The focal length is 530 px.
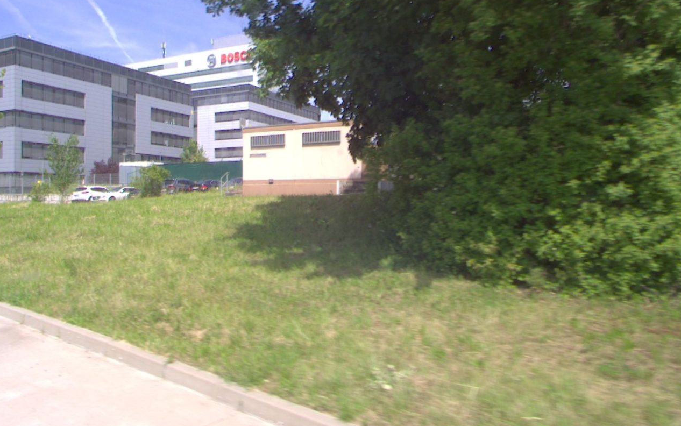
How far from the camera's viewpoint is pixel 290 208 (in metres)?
16.6

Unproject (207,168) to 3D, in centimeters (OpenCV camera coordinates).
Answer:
(-1454, -465, 5673)

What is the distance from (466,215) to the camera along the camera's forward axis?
277 inches

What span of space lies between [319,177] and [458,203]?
18.0m

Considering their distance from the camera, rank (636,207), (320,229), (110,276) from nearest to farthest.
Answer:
(636,207)
(110,276)
(320,229)

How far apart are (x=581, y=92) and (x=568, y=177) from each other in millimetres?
939

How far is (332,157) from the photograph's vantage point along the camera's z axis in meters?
24.5

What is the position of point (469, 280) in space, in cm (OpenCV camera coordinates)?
(162, 82, 690)

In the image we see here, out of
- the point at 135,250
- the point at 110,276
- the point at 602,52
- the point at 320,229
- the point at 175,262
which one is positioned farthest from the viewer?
the point at 320,229

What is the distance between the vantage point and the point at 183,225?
1265cm

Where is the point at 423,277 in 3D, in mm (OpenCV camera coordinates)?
(1047, 801, 6929)

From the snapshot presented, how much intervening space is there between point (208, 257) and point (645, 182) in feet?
20.3

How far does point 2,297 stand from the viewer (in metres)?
6.92

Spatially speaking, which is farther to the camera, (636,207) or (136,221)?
(136,221)

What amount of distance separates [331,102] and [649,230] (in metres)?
8.34

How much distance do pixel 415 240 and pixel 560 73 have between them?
2.90m

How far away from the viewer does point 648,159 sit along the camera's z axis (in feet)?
19.2

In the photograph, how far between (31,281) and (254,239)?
4328mm

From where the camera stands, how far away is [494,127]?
6.77m

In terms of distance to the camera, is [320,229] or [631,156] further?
[320,229]

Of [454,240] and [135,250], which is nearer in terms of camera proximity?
[454,240]

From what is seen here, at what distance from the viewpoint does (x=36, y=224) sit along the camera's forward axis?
14203 millimetres

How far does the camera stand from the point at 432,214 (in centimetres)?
809
